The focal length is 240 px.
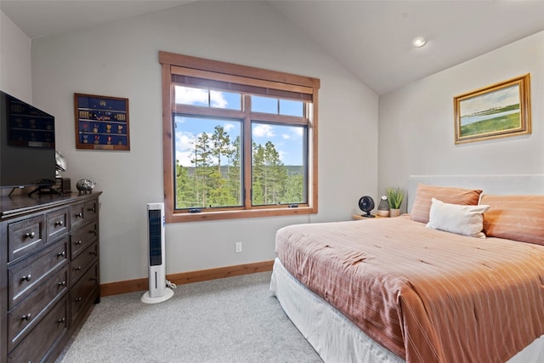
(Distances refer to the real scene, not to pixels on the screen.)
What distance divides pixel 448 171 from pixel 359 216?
3.99 feet

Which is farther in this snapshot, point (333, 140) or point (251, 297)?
point (333, 140)

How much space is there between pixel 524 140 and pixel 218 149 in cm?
314

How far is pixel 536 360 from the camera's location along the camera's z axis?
1.36 m

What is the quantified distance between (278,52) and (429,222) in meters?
2.71

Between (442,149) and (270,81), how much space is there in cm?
229

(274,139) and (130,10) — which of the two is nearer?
(130,10)

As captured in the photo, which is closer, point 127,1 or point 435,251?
point 435,251

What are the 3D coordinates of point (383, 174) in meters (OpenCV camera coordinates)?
(1.74, -0.11, 3.76)

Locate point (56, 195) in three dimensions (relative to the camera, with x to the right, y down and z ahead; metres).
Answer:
(-1.67, 0.11, 1.88)

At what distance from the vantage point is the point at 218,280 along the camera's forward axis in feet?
9.33

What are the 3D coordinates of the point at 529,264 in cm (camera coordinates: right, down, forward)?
(147, 48, 138)

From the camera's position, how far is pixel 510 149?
91.4 inches

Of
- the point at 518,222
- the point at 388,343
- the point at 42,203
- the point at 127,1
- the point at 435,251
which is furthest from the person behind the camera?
the point at 127,1

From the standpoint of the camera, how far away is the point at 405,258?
4.69ft

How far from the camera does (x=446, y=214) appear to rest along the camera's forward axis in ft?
7.25

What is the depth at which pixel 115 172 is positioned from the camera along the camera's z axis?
2506 millimetres

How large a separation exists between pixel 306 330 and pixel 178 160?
2.23 m

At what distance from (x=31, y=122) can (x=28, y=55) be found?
1.04m

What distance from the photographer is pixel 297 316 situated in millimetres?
1888

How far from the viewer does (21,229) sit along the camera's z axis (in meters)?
1.17

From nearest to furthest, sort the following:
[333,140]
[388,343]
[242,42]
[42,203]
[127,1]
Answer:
1. [388,343]
2. [42,203]
3. [127,1]
4. [242,42]
5. [333,140]

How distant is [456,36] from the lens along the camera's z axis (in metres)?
2.45
